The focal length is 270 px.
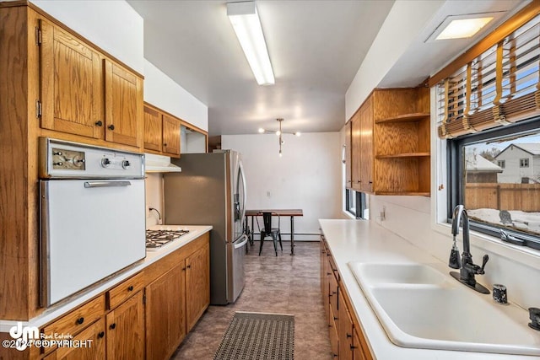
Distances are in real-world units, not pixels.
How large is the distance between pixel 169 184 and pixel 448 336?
288 centimetres

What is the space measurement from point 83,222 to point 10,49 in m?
0.76

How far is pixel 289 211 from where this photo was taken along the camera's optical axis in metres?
5.70

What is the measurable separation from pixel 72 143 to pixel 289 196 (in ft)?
17.6

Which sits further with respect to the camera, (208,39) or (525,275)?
(208,39)

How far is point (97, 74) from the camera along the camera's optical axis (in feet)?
4.64

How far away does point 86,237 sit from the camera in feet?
4.13

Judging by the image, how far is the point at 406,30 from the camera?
150cm

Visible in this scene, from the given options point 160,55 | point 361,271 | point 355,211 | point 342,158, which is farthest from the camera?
point 342,158

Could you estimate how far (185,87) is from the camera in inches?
125

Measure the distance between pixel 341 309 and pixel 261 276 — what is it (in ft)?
8.48

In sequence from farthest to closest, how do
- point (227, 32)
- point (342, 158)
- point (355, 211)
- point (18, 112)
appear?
point (342, 158) → point (355, 211) → point (227, 32) → point (18, 112)

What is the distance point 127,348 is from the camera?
159 cm

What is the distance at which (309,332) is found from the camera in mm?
2549

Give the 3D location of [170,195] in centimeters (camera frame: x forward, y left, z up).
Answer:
(317, 117, -18)

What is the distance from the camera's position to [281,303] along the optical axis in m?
3.15

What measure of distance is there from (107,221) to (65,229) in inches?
10.1

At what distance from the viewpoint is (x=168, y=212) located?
3.18m

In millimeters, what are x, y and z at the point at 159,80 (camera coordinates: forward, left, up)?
(2686, 1114, 999)

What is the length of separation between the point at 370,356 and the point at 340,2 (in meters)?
1.89

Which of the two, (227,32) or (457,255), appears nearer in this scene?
(457,255)

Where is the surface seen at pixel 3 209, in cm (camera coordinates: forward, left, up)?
(106, 105, -12)
